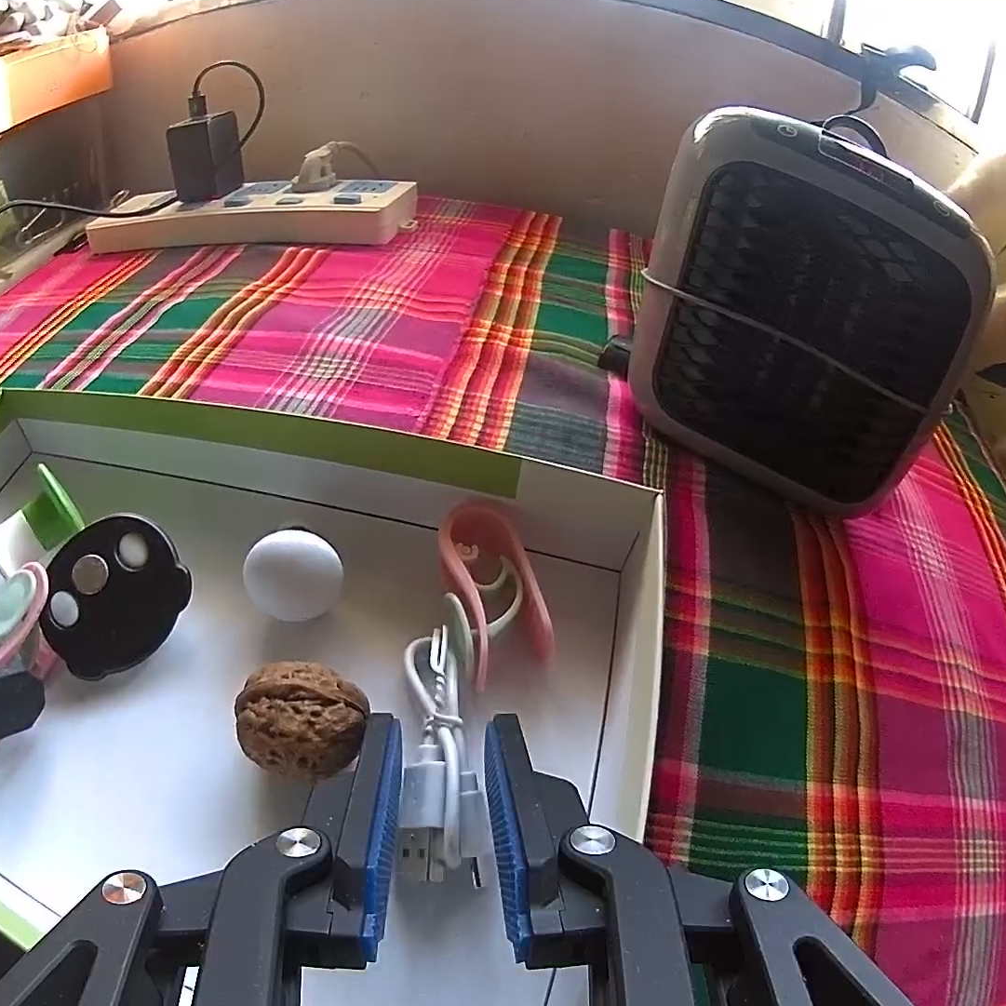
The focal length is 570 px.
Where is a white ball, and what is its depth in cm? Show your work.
Position in the image: (293, 570)
Opposite edges: (293, 529), (293, 621)
Apparent span = 621 - 529 = 92 px
Real span ≈ 2.3 cm
Depth = focal length · real span / apparent span = 570 · 2.3 / 92 = 14.2 cm
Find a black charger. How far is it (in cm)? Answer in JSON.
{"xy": [206, 146], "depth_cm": 27.6}
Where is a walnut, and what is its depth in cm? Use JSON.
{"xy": [299, 717], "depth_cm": 11.3}
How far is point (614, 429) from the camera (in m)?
0.20
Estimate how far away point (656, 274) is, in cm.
15.8
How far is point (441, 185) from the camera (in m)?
0.39
